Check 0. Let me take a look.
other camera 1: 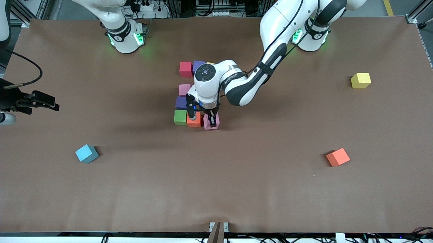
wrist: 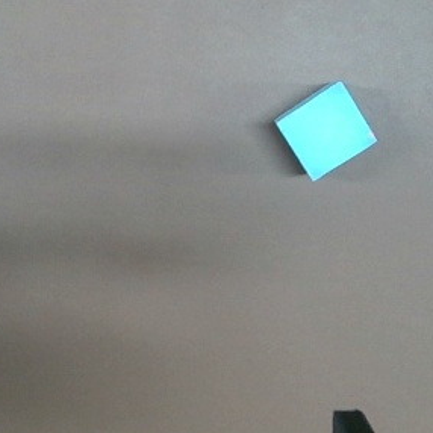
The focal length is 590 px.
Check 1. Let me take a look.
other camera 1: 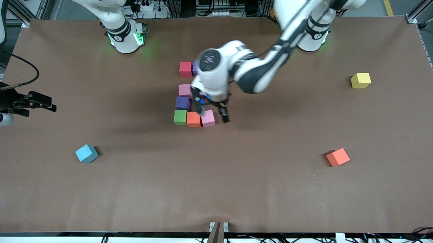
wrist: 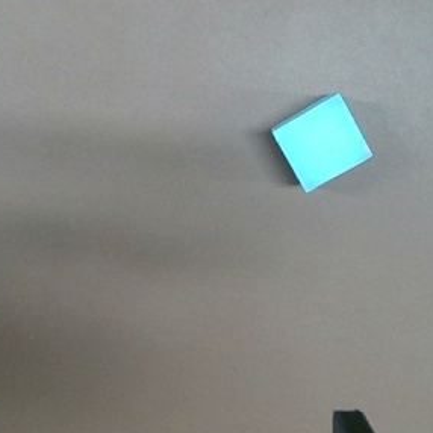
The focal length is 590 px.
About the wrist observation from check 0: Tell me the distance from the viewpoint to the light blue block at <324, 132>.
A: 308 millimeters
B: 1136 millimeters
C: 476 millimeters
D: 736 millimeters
C: 476 millimeters
